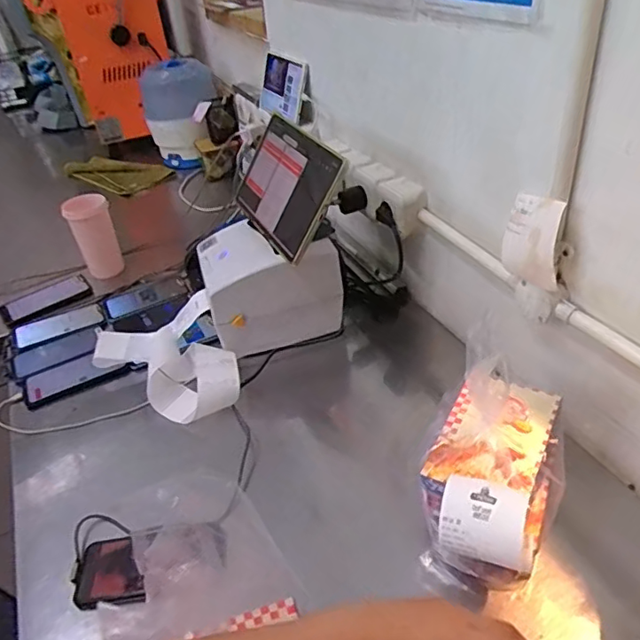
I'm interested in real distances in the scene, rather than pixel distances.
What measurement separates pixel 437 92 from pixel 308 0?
39.9cm

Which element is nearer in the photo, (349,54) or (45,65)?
(349,54)

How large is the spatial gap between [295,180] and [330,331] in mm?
260

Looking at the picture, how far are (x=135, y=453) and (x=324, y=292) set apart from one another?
38.5cm

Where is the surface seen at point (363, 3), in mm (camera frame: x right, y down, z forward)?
(66, -480, 830)

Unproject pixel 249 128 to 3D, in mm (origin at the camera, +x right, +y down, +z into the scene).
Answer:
(-171, -464, 1330)

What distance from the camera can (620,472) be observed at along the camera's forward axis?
669mm

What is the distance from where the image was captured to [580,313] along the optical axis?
63.3 centimetres

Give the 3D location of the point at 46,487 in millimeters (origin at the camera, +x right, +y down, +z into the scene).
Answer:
(-404, 248, 809)

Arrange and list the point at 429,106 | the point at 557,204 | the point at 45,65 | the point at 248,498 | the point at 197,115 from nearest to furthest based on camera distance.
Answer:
1. the point at 557,204
2. the point at 248,498
3. the point at 429,106
4. the point at 197,115
5. the point at 45,65

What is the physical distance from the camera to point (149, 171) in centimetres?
154.8

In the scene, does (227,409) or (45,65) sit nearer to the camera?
(227,409)

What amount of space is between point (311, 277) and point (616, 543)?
21.27 inches

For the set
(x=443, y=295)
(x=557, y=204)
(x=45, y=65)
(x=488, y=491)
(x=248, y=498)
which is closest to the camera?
(x=488, y=491)

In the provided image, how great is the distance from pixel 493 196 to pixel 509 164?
2.11 inches

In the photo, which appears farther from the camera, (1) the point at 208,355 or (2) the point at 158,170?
(2) the point at 158,170

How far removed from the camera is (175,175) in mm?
1543

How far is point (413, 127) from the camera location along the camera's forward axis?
83.6 centimetres

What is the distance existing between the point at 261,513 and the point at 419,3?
27.00 inches

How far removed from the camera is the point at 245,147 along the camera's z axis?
137.5 centimetres

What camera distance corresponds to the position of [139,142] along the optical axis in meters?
1.820

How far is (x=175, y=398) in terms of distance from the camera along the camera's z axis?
33.11 inches

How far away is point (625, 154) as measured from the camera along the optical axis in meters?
0.520
